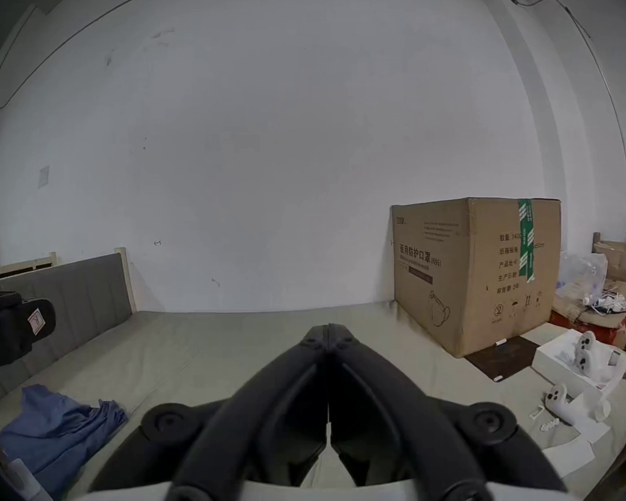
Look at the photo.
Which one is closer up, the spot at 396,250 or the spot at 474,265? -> spot at 474,265
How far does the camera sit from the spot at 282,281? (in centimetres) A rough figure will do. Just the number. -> 114
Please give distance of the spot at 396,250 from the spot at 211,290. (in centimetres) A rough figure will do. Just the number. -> 97
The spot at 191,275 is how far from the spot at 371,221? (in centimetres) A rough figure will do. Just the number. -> 98
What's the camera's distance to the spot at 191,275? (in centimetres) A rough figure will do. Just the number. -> 112
